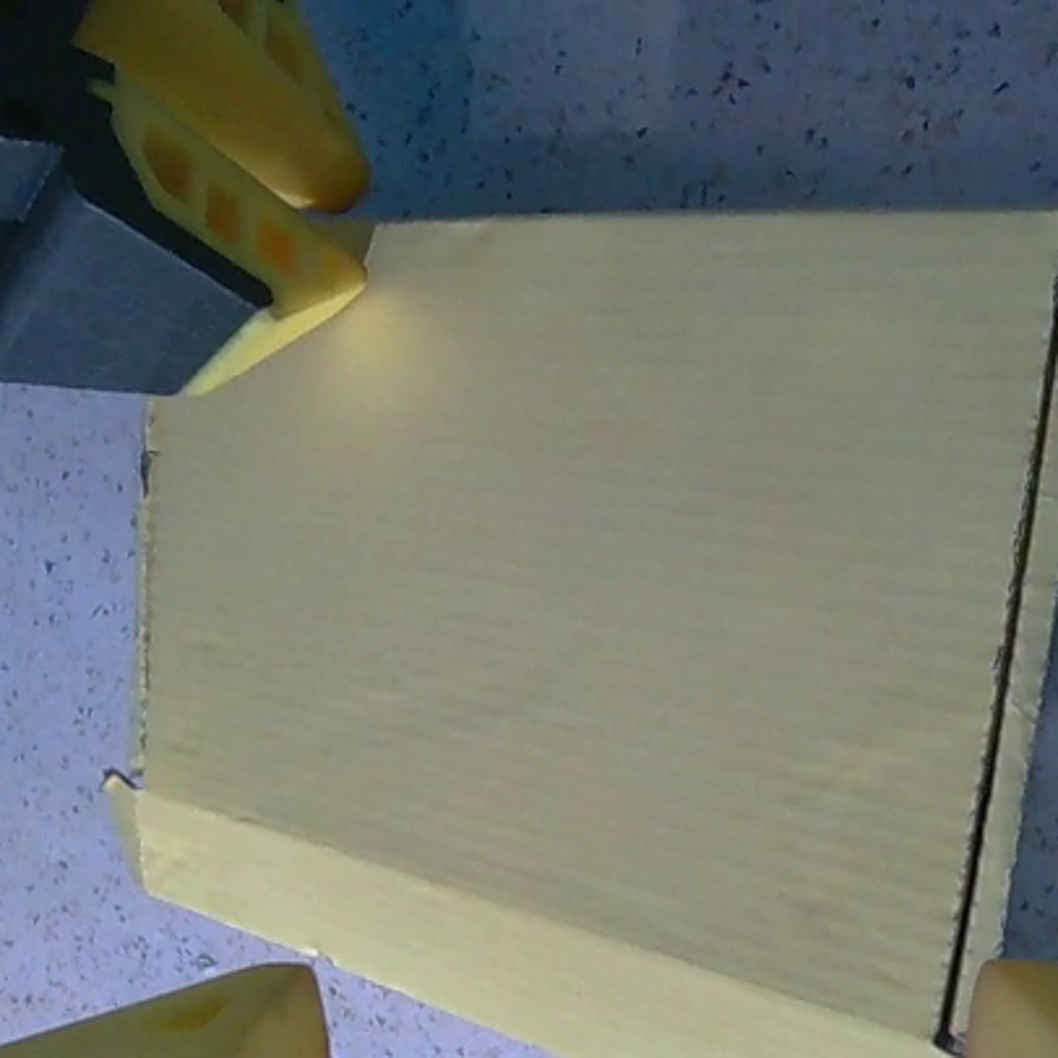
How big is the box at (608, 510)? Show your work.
Real span ≈ 15.8 cm
Opposite edges: (537, 1043), (649, 214)
Apparent span = √((649 - 537)² + (1043 - 214)²) = 837 px
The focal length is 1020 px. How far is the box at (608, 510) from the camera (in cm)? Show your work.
Depth = focal length × real span / apparent span = 1020 × 15.8 / 837 = 19.3 cm
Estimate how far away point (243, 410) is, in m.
0.223
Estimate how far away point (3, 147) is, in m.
0.137
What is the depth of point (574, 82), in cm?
21.7
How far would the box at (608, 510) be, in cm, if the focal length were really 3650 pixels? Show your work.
Depth = focal length × real span / apparent span = 3650 × 15.8 / 837 = 68.9 cm
